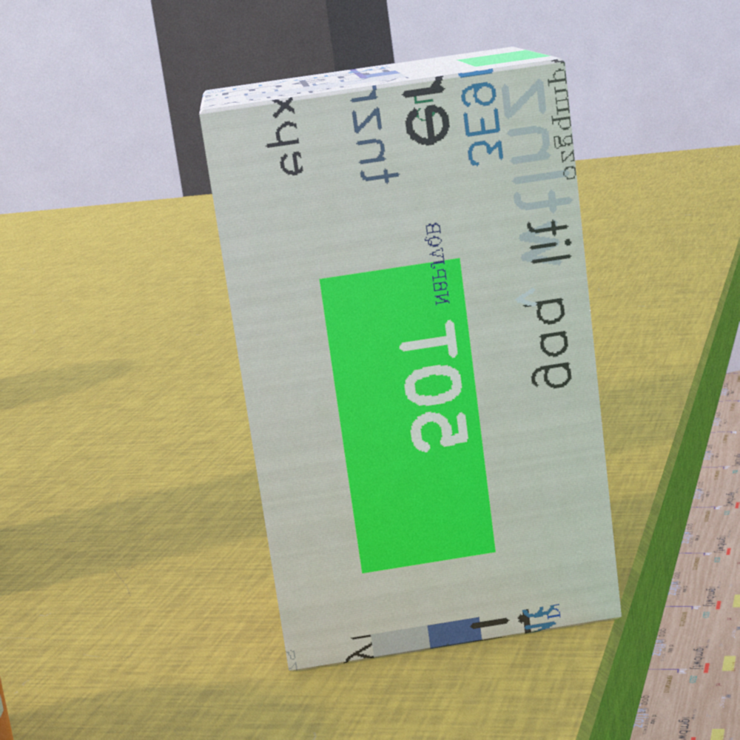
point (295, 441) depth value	0.358 metres
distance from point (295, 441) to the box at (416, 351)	0.034 metres
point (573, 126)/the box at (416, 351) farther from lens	point (573, 126)
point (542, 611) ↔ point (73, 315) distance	0.501 metres
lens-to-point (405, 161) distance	0.345 metres
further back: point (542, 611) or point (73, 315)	point (73, 315)
